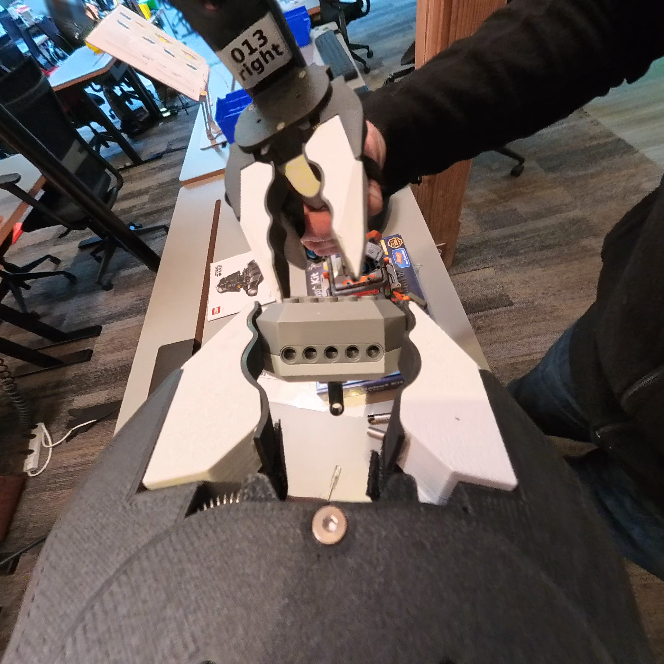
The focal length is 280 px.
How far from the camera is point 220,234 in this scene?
33.02 inches

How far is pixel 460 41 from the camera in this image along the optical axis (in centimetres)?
23.6

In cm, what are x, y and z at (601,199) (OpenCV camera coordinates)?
(146.8, -72.0, 151.7)

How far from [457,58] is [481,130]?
58 mm

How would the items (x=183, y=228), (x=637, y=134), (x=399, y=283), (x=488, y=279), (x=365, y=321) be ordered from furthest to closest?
(x=637, y=134)
(x=488, y=279)
(x=183, y=228)
(x=399, y=283)
(x=365, y=321)

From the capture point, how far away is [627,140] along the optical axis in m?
1.69

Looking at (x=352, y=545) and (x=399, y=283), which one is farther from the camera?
(x=399, y=283)

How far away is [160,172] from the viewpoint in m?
2.81

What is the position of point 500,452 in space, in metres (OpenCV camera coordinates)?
(0.039, 0.028, 0.065)

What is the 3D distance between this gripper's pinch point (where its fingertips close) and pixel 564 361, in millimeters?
459

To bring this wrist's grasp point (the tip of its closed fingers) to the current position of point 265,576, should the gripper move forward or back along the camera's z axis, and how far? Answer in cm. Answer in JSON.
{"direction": "back", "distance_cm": 10.8}

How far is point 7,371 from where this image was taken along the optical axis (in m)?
1.62

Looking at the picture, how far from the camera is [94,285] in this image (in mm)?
2138

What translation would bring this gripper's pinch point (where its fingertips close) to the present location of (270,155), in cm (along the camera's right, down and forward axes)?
(-4.1, -10.1, 3.3)

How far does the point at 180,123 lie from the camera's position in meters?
3.32

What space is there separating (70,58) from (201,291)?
13.368ft

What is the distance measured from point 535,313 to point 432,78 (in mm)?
1372

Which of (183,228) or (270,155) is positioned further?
(183,228)

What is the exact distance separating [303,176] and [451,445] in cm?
19.4

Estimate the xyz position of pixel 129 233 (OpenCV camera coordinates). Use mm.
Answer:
(-643, -312, 884)

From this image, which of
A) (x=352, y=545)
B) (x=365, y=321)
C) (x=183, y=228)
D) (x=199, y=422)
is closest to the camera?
(x=352, y=545)

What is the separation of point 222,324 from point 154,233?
2185 millimetres

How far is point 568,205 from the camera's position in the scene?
1.55 meters

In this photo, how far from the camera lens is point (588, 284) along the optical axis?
1.31 m

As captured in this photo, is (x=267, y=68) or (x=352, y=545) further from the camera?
(x=267, y=68)

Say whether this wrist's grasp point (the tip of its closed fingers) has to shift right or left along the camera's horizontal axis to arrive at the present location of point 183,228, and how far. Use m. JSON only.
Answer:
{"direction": "left", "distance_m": 0.481}

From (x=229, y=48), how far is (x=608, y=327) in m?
0.39
